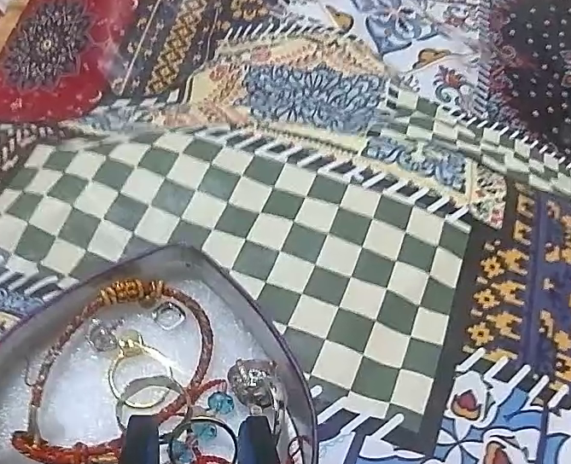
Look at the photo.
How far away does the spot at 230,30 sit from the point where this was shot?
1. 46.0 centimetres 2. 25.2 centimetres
1

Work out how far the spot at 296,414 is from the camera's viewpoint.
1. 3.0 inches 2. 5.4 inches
2

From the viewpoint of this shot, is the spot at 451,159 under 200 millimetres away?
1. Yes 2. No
2

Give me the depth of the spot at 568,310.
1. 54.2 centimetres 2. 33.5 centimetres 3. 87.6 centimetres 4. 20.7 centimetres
4

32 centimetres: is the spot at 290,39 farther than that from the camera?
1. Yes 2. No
1

